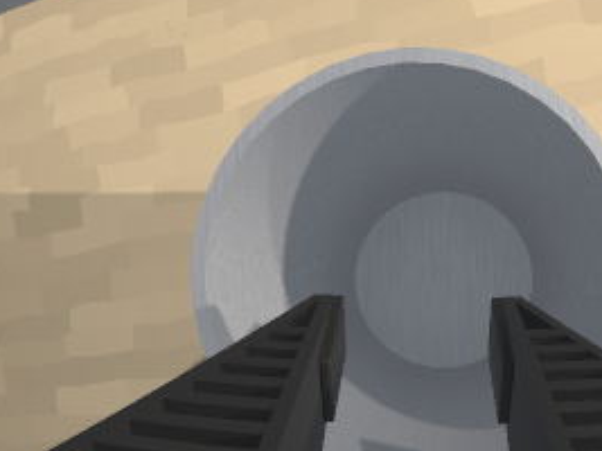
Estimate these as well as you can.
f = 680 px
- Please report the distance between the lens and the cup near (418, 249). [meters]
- Around 0.201 meters.
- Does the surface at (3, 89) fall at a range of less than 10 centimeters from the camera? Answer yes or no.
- No.
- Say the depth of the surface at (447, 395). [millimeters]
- Around 168 millimeters.
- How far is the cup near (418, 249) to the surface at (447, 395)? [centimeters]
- Around 5.0 centimeters.
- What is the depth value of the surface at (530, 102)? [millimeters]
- Around 119 millimeters.
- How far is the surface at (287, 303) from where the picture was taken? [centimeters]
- Around 16.1 centimeters.
